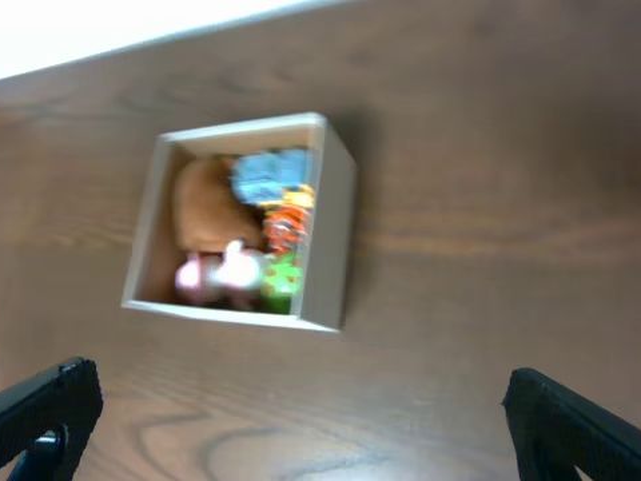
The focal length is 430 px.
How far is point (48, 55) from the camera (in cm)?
78.3
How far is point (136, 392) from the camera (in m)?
0.51
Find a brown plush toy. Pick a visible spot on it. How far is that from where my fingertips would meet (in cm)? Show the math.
Where the fingertips would meet: at (298, 397), depth ≈ 9.5 cm
Brown plush toy: at (215, 221), depth ≈ 44.2 cm
Forward = object depth - fingertip depth = 44.2 - 9.5 = 34.7 cm
Right of the fingertips ≈ -8.5 cm
Down from the fingertips ≈ -5.3 cm
Straight-line distance = √(forward² + right² + down²) = √(34.7² + (-8.5)² + (-5.3)²) = 36.1 cm
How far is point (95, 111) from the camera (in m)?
0.71
